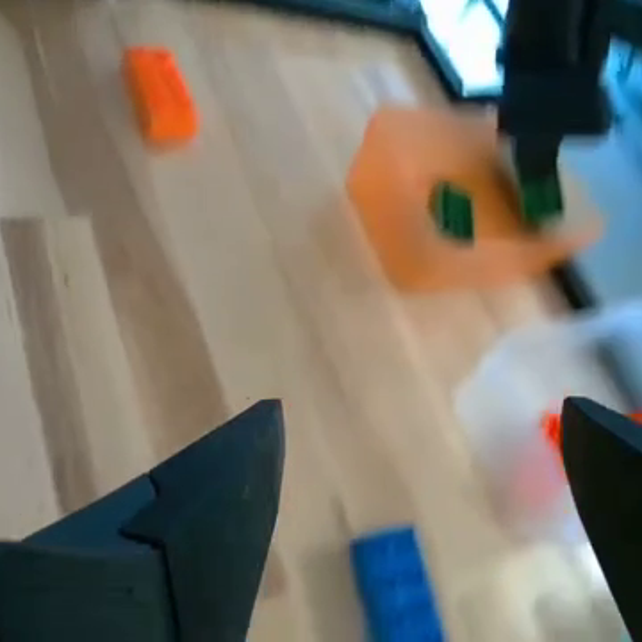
> Is the gap between the fingertips and the green studded plastic brick at (453, 211) smaller than 20 cm?
A. Yes
B. No
B. No
> Is the gap between the fingertips and the blue block smaller than 40 cm?
A. No
B. Yes
B. Yes
